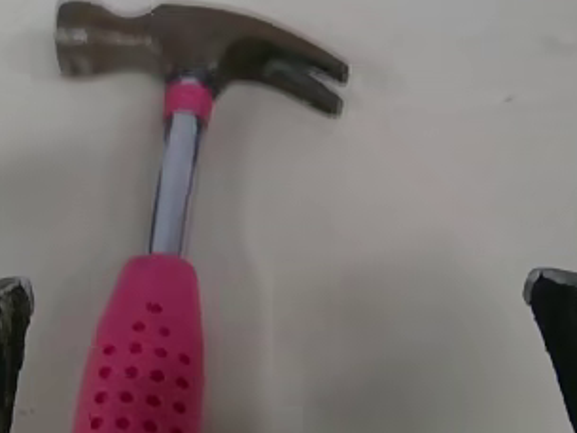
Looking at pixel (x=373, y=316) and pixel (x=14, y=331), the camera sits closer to pixel (x=14, y=331).
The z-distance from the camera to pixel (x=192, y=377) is 13 centimeters.
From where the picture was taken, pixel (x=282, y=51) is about 19 centimeters away.
